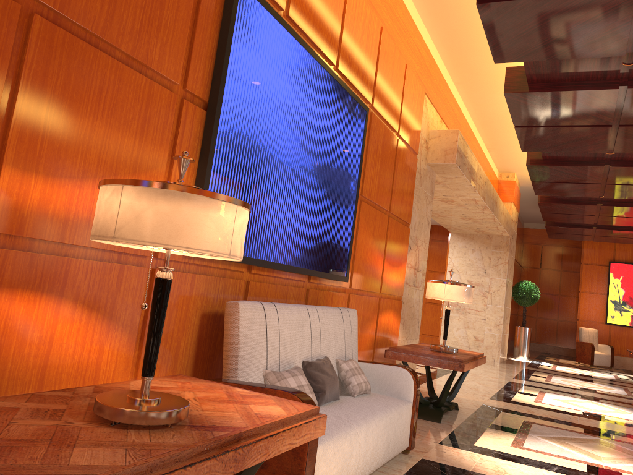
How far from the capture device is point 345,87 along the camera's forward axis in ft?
13.4

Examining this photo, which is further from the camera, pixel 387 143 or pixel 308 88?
pixel 387 143

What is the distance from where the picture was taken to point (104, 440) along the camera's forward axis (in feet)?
4.47

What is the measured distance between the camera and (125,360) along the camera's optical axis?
2.33 metres

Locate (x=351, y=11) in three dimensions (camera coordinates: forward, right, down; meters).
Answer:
(4.26, 0.27, -1.59)

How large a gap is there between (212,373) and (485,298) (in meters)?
10.1

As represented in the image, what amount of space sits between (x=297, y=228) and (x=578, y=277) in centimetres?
1647

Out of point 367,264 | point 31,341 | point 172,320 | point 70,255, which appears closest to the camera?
point 31,341

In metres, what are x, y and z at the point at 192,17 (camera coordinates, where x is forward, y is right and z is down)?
(2.62, -0.59, -0.95)

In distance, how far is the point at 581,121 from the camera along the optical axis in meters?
6.16

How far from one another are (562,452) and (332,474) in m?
2.81

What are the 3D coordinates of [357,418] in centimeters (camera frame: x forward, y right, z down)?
(298, 22, 110)

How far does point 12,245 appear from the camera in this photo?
6.09 feet

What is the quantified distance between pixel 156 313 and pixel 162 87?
3.93 ft

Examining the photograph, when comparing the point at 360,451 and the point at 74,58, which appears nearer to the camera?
the point at 74,58

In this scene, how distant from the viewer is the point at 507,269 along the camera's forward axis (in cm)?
1194

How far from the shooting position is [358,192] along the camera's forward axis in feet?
14.6

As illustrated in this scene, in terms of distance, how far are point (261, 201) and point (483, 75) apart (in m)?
5.31

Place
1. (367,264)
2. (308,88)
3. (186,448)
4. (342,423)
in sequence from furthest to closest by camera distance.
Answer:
(367,264)
(308,88)
(342,423)
(186,448)

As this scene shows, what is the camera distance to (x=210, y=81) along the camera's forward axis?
2.74 meters

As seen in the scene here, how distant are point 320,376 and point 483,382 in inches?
228

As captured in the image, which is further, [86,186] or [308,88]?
[308,88]

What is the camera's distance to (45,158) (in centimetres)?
193
